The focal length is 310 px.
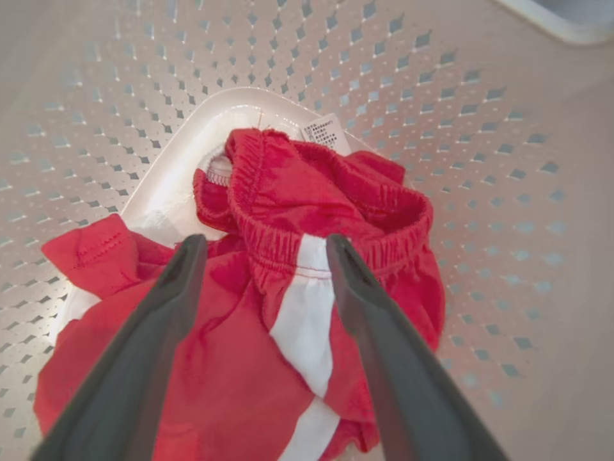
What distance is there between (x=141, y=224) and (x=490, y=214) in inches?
8.19

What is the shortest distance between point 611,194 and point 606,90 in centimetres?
3.5

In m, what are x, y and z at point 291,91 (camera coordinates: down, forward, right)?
(-0.089, 0.198, -0.009)

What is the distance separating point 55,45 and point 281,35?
10.4cm

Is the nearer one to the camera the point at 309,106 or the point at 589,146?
the point at 589,146

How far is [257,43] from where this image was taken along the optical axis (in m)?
0.170

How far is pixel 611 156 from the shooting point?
0.362 ft

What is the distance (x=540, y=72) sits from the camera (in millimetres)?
115

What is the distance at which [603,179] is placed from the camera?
0.113 metres

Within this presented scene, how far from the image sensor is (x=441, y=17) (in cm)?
12.1

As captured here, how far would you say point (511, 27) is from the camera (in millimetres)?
109

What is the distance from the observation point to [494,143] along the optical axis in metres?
0.148

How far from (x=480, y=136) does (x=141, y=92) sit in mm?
175

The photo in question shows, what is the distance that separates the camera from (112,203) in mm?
192

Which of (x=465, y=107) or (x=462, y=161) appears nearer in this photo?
(x=465, y=107)

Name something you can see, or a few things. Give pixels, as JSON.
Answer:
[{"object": "clothing", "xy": [277, 204]}]

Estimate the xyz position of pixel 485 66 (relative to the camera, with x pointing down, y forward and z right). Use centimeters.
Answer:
(-6.5, 12.7, 7.1)
